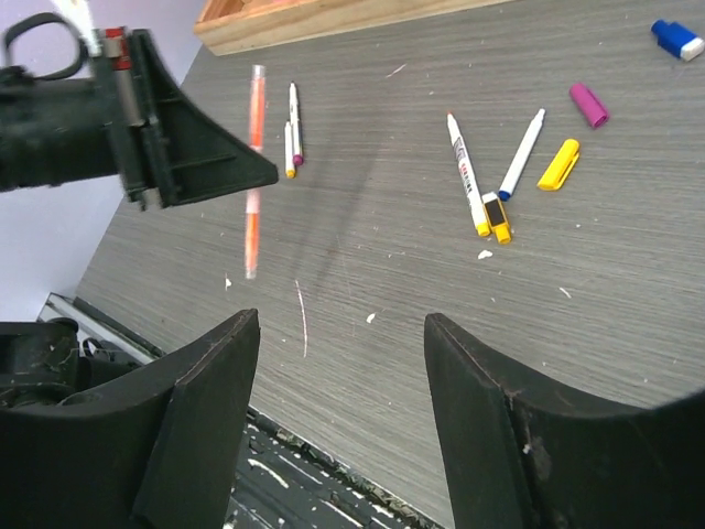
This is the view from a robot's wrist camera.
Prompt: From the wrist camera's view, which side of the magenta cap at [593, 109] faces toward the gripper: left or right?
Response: Left

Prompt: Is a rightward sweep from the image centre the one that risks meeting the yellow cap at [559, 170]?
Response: Yes

